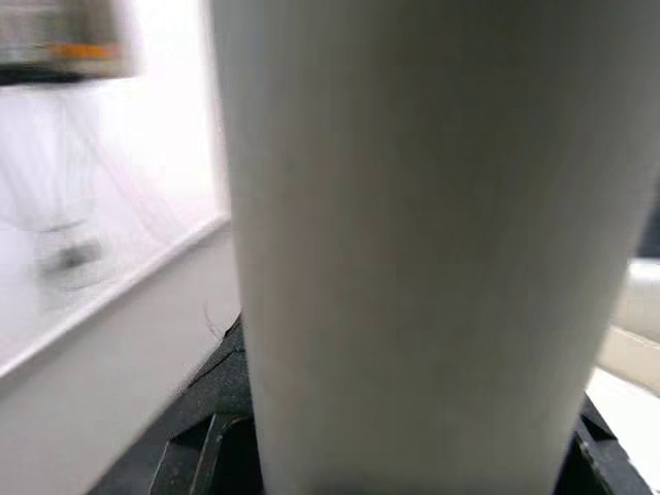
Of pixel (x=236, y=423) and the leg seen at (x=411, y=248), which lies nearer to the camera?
leg seen at (x=411, y=248)
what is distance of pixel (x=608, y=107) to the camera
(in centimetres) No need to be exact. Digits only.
4
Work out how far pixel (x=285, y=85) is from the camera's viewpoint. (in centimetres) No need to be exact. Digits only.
4
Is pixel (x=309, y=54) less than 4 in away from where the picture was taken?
Yes.
